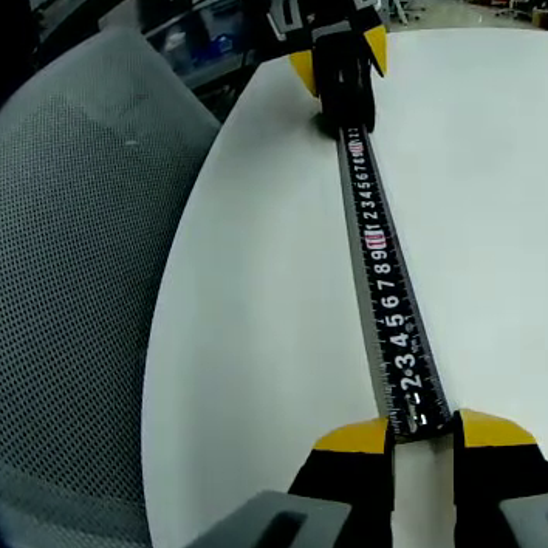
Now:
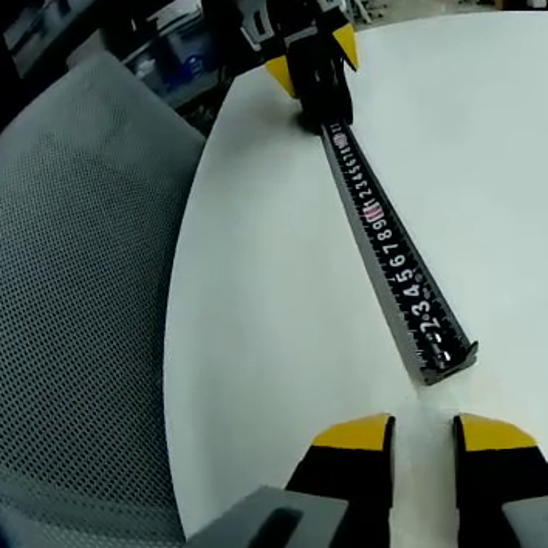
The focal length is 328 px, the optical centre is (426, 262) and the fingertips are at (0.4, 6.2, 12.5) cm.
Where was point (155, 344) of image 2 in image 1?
[141, 332]
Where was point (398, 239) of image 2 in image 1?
[396, 278]
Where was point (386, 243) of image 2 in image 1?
[381, 278]
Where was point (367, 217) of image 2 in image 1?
[368, 242]
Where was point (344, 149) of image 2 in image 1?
[358, 159]
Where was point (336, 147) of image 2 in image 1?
[350, 155]
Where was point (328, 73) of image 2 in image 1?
[353, 75]
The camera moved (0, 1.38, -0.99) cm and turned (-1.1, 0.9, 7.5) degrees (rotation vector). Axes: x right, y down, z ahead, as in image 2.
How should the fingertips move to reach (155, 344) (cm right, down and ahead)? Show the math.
Match in image 1: (141, 332)
Lens distortion: too large to triangulate
Depth by eye ≈ 17.5 cm
Right of the camera ≈ -20.1 cm
Down from the camera ≈ 6.1 cm
Offset = (right, down, depth) - fingertips = (-20.1, 6.1, 17.5) - (0.4, 6.2, 12.5) = (-20.5, -0.1, 5.0) cm
Is that point where the fingertips would close? no
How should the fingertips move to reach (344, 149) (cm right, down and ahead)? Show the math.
Match in image 1: (358, 159)
Lens distortion: too large to triangulate
Depth by eye ≈ 23.3 cm
Right of the camera ≈ -6.3 cm
Down from the camera ≈ -8.6 cm
Offset = (right, down, depth) - fingertips = (-6.3, -8.6, 23.3) - (0.4, 6.2, 12.5) = (-6.7, -14.8, 10.8) cm
Is that point where the fingertips would close? no
